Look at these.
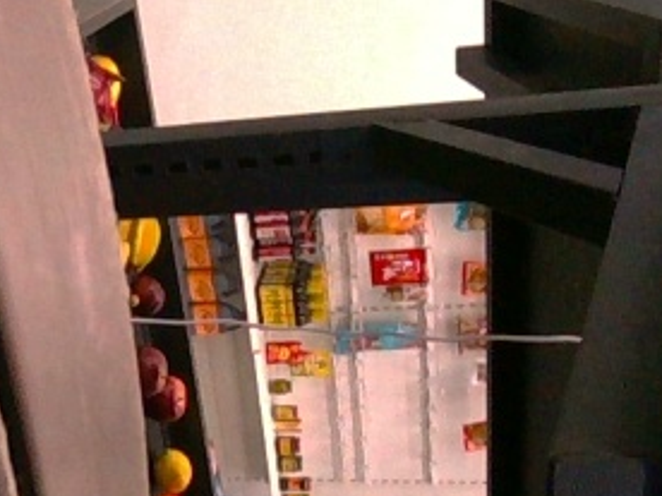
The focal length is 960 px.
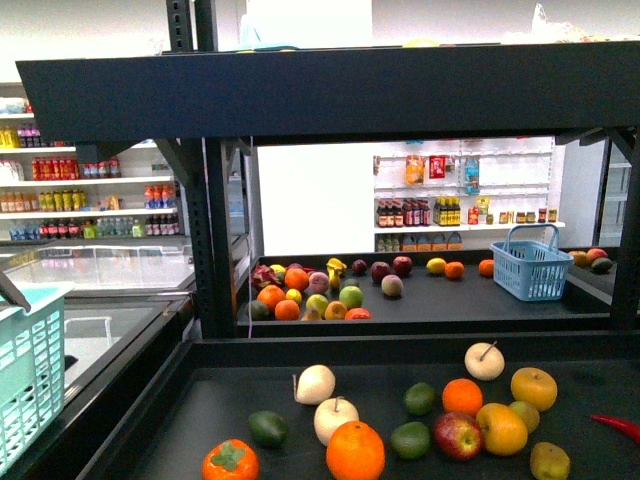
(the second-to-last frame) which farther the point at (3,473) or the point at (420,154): the point at (420,154)
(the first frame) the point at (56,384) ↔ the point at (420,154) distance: 23 inches
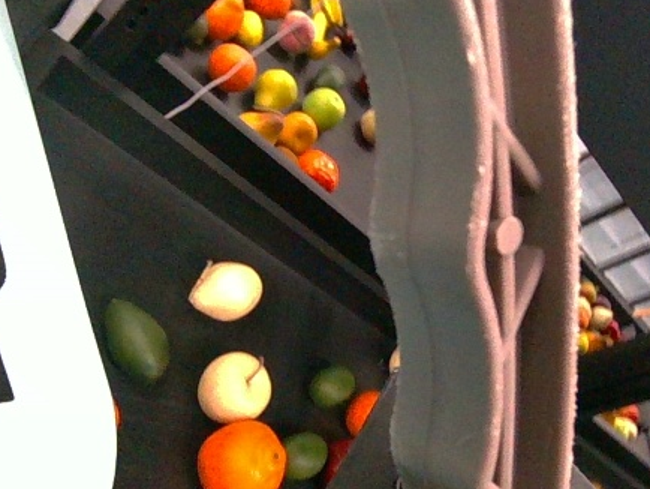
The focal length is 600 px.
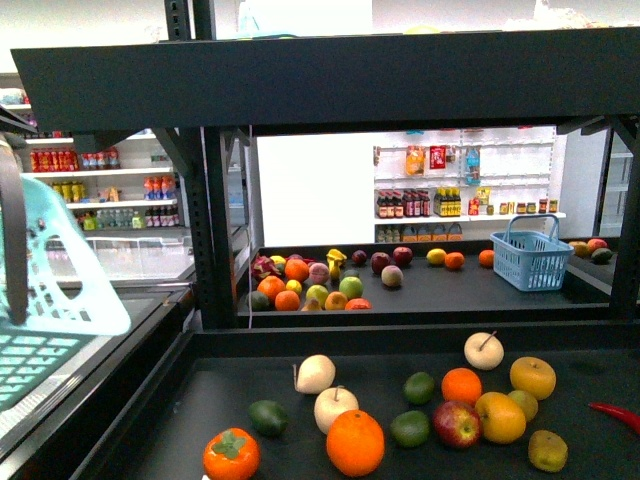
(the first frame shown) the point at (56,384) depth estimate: 3 inches
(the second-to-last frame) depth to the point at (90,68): 29 inches
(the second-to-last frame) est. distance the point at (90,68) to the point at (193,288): 11 inches
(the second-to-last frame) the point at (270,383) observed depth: 28 inches
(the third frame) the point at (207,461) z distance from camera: 24 inches
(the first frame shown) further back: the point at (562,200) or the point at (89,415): the point at (562,200)
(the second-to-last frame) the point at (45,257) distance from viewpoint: 9 inches
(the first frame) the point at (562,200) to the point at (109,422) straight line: 18 inches
